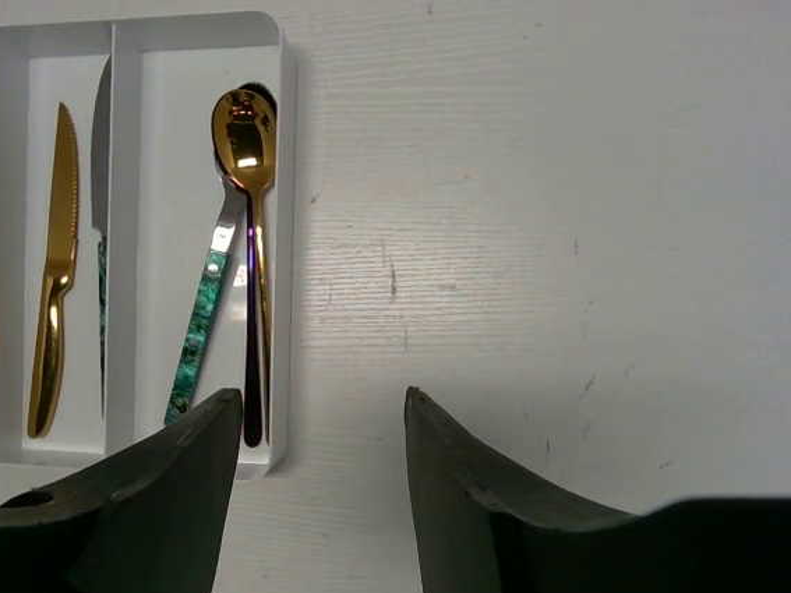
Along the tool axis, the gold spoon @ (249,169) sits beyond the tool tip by 19.7 cm.
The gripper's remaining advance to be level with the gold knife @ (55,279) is 17.0 cm.
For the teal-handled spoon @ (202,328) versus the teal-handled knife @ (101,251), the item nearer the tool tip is the teal-handled spoon.
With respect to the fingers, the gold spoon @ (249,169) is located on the left.
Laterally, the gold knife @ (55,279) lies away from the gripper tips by 18.2 cm to the left.
